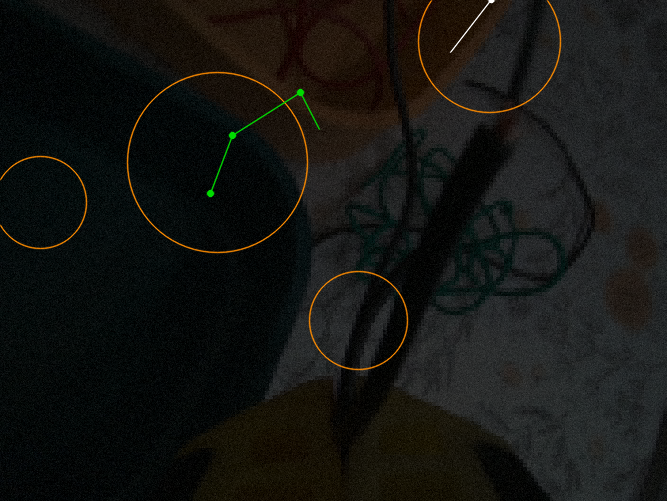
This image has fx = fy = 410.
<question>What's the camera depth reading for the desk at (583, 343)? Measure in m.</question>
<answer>Looks like 0.239 m.</answer>
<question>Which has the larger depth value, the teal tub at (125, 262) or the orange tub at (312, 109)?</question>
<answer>Farther: the teal tub</answer>
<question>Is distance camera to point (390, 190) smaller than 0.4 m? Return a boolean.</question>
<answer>True</answer>
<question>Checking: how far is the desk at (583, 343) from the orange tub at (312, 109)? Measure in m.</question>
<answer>Straight line: 0.211 m.</answer>
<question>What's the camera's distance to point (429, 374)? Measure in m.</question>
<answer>The camera is 0.205 m from point (429, 374).</answer>
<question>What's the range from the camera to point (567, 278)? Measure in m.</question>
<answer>Maybe 0.246 m.</answer>
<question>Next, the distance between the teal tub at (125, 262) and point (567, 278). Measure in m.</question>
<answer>I get 0.243 m.</answer>
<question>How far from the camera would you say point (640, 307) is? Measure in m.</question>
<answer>It's roughly 0.260 m from the lens.</answer>
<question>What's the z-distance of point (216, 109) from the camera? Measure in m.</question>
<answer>Close to 0.132 m.</answer>
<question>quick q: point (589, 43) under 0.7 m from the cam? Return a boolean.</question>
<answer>True</answer>
